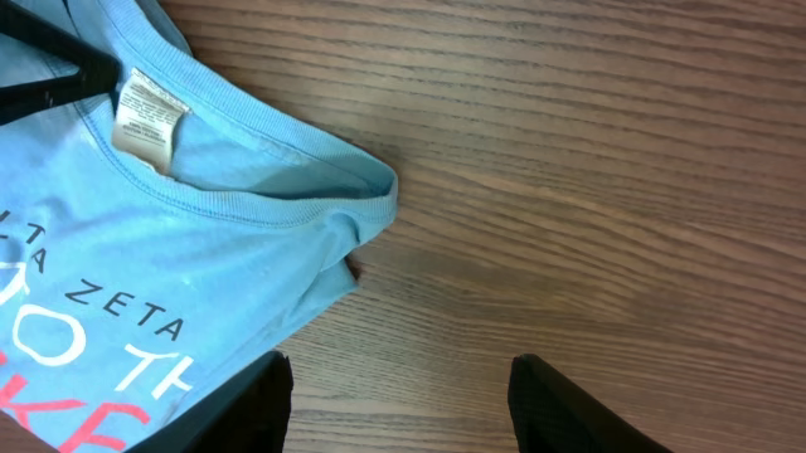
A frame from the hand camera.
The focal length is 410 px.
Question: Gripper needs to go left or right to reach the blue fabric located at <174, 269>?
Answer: left

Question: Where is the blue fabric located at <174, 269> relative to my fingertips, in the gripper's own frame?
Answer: left by 5.3 in, down by 2.1 in, forward by 5.4 in

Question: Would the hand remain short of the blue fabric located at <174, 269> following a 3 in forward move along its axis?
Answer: yes

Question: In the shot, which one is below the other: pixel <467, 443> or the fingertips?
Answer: pixel <467, 443>

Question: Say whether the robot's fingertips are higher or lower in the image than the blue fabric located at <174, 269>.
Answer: lower

